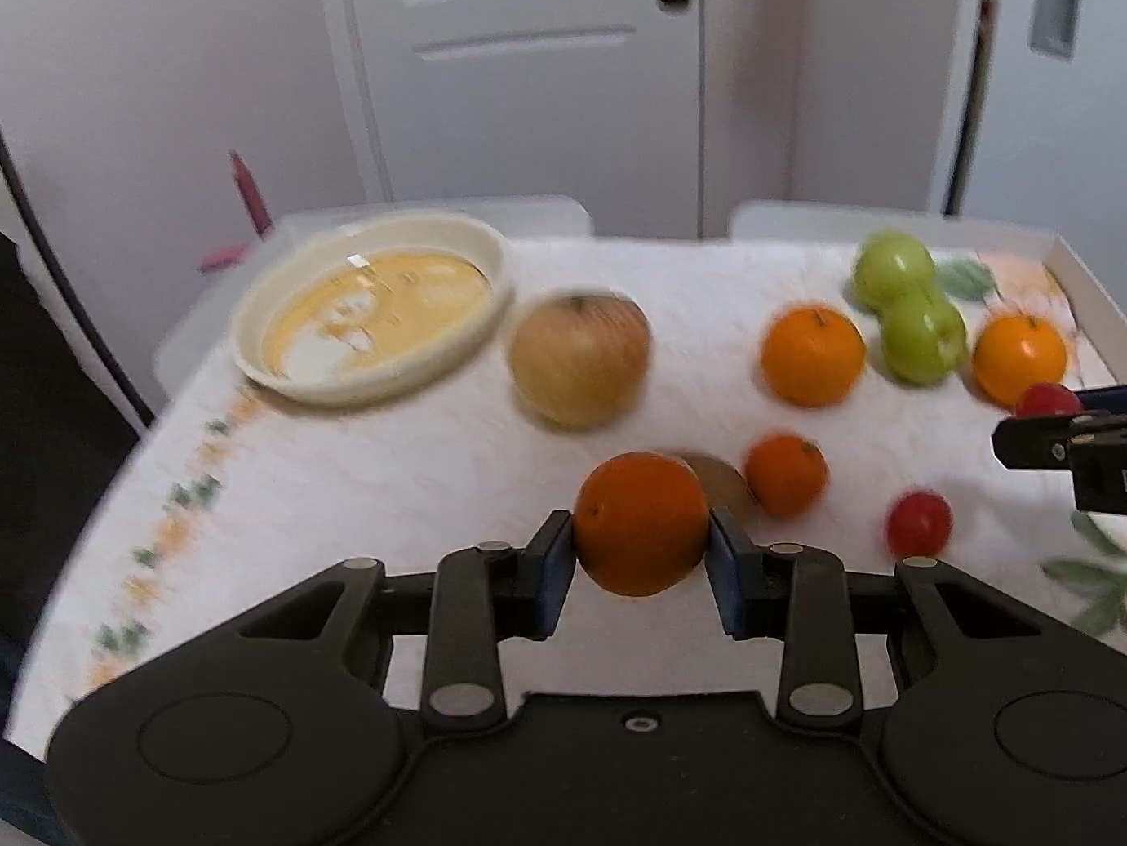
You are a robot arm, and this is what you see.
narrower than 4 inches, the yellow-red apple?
Yes.
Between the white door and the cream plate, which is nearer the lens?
cream plate
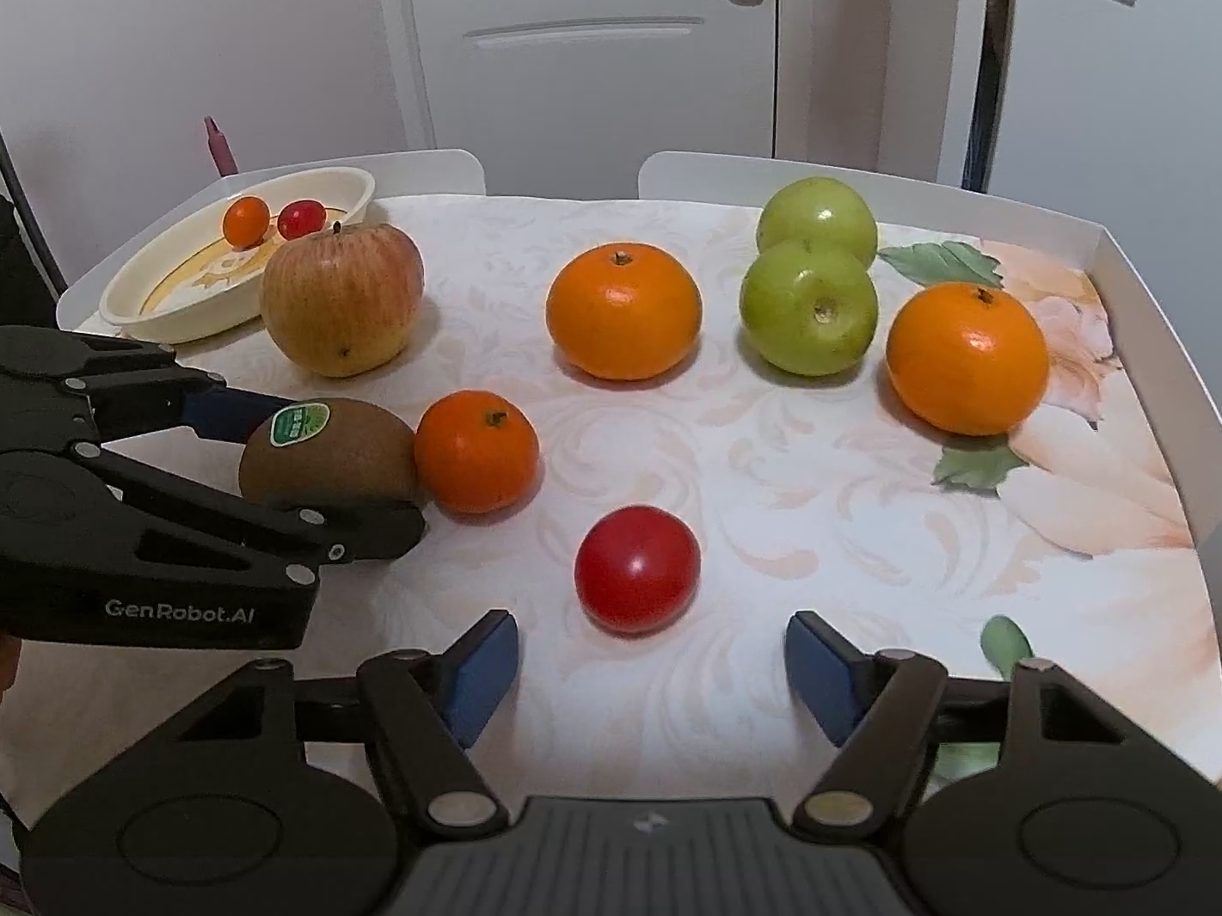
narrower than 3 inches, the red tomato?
Yes.
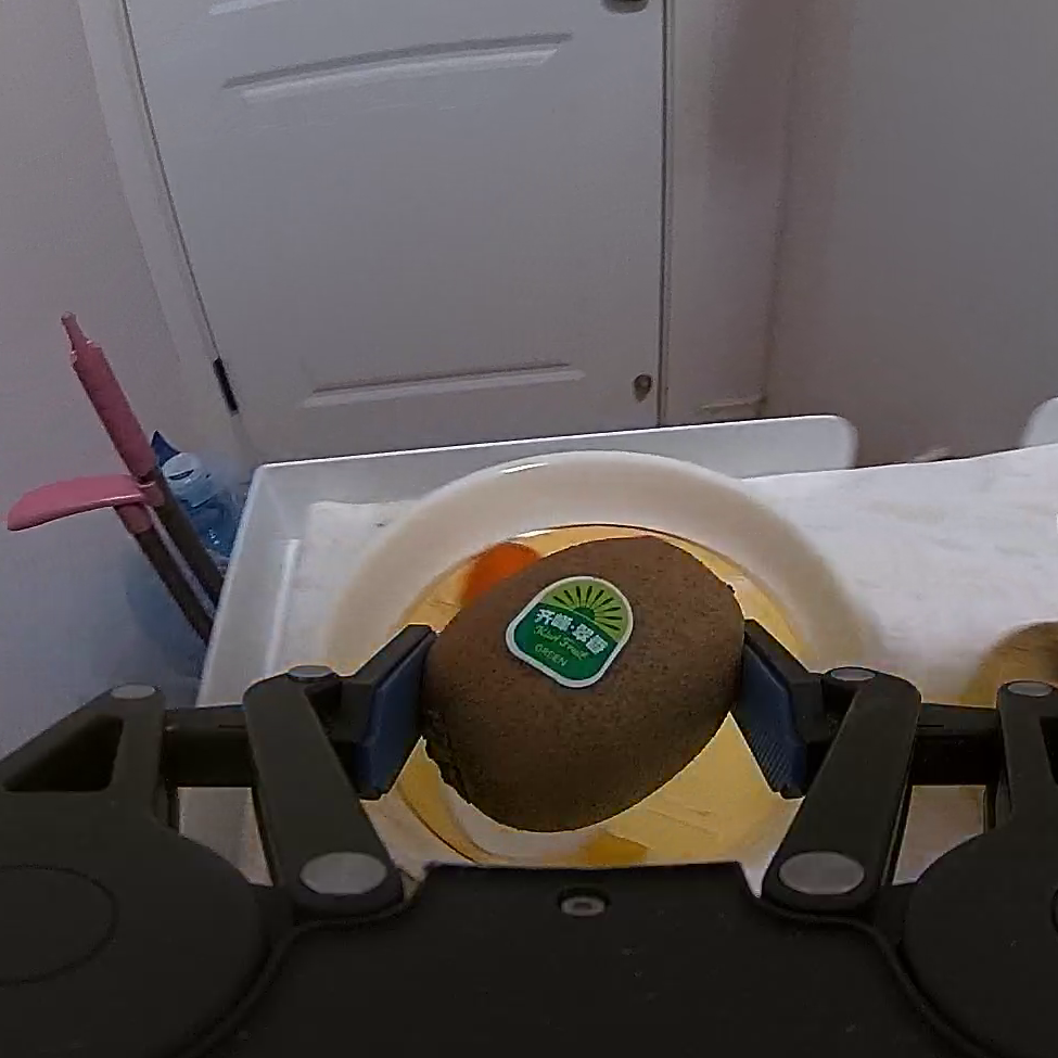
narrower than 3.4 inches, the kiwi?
Yes.
